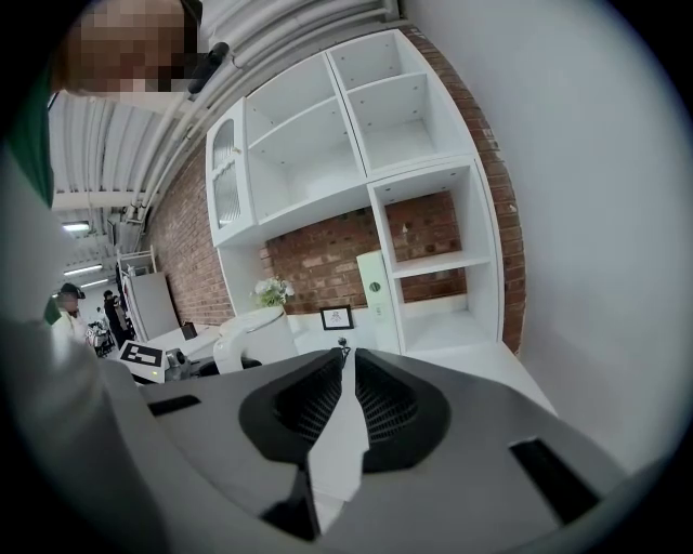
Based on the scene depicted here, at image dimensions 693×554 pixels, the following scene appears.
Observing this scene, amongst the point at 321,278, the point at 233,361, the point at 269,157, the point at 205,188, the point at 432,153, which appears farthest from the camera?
the point at 205,188

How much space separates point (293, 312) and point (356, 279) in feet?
1.511

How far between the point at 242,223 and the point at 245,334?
473mm

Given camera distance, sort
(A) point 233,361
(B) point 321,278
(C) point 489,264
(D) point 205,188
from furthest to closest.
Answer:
(D) point 205,188
(B) point 321,278
(C) point 489,264
(A) point 233,361

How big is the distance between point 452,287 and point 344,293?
0.511 meters

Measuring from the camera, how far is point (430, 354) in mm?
422

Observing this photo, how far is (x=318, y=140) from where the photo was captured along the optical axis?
0.566 metres

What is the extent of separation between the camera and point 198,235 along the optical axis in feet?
3.955

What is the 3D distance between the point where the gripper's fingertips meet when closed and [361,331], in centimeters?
62.4

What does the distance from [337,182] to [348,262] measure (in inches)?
14.64

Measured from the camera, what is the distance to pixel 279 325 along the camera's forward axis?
29.1 cm

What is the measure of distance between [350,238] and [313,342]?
50.7 cm

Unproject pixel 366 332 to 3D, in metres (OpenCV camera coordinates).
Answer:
(0.078, 0.256, 0.670)

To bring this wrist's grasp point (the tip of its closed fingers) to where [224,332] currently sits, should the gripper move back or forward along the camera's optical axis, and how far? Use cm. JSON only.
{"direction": "forward", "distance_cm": 11.3}

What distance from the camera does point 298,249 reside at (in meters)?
0.863

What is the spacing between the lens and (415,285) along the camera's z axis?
705 mm

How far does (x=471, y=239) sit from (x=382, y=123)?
0.565 m

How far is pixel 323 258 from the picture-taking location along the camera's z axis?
2.717 feet

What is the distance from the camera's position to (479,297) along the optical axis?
0.447 metres

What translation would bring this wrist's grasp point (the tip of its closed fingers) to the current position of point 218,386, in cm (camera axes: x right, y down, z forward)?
(-4.2, -1.0, -6.2)

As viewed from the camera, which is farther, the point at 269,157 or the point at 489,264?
the point at 269,157

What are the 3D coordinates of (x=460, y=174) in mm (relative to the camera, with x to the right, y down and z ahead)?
(313, -273, 362)

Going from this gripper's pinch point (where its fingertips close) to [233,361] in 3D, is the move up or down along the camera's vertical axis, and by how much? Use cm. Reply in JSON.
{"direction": "down", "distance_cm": 6.9}

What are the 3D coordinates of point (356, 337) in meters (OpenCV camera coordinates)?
(0.036, 0.268, 0.654)

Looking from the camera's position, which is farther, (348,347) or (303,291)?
(303,291)

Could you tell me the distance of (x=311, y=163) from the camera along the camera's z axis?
67.5 cm

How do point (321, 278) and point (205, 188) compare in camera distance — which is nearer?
point (321, 278)
